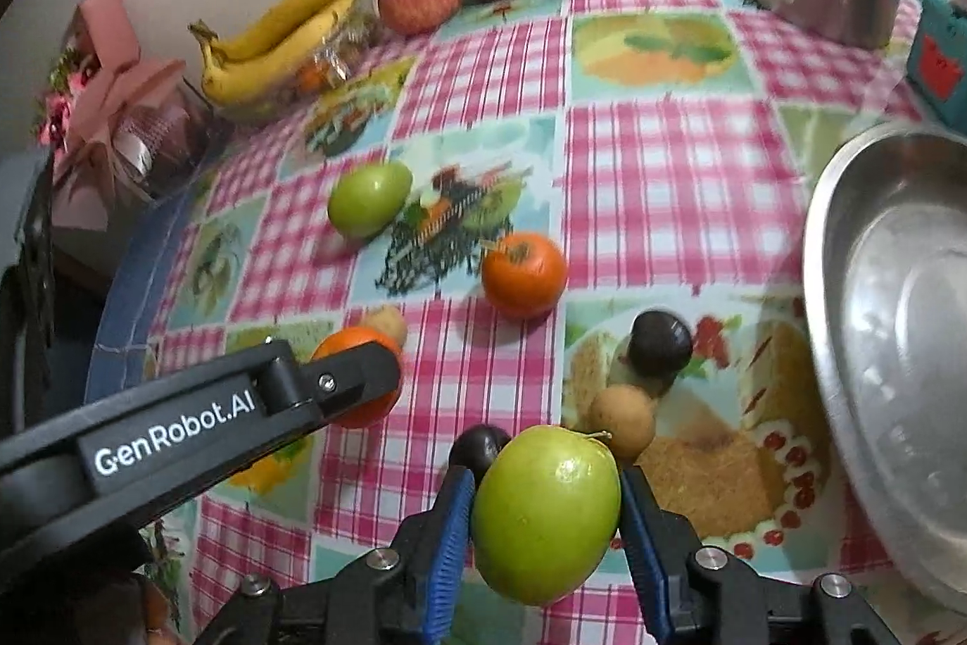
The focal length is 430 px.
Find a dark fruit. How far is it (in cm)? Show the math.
Position in the image: (661, 342)
Endpoints: (660, 310), (660, 377)
Span in pixels = 377 − 310 = 67 px
Physical span ≈ 2.6 cm
Distance from the camera = focal length × physical span ÷ span in pixels = 430 × 2.6 ÷ 67 = 16.7 cm
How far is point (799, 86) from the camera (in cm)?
19.0
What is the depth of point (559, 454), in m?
0.104
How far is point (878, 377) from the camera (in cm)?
14.3
